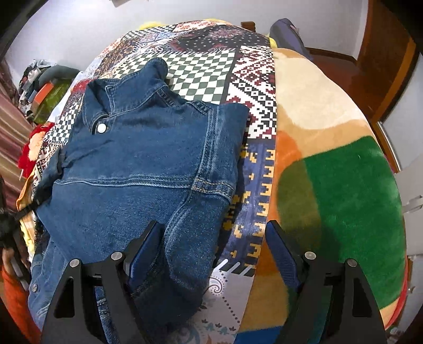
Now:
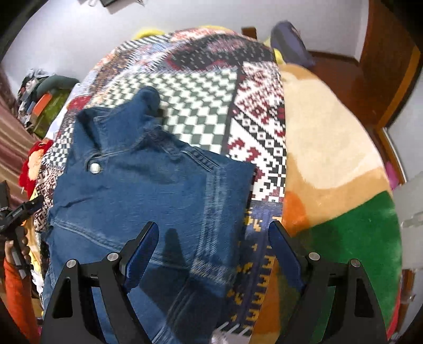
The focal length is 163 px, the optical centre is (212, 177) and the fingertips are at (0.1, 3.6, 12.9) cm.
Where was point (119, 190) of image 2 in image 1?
[125, 140]
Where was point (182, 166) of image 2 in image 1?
[185, 114]
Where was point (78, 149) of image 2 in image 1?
[87, 114]
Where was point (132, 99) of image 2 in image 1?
[142, 68]
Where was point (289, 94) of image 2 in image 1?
[279, 66]
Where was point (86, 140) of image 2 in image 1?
[95, 105]
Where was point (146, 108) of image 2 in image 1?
[156, 74]
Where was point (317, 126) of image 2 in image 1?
[305, 89]
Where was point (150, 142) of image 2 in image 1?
[158, 99]
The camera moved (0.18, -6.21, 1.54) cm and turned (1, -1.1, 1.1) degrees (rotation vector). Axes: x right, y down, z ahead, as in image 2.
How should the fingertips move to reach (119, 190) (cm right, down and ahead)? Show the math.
In image 1: (125, 140)
Lens distortion: too large to triangulate
Depth by eye ≈ 18.9 cm
Right of the camera ≈ -12.3 cm
Down from the camera ≈ 1.7 cm
Offset = (right, down, depth) - fingertips = (-12.3, 1.7, 18.9) - (0.1, 3.6, 12.9) = (-12.4, -1.9, 6.0) cm
If I closed now, would that point be between the fingertips? no
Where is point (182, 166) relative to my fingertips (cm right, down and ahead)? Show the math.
In image 1: (185, 114)
Lens distortion: too large to triangulate
Depth by eye ≈ 17.6 cm
Right of the camera ≈ -3.4 cm
Down from the camera ≈ -1.3 cm
Offset = (right, down, depth) - fingertips = (-3.4, -1.3, 17.6) - (0.1, 3.6, 12.9) = (-3.5, -4.9, 4.7) cm
If I closed now, would that point be between the fingertips? no
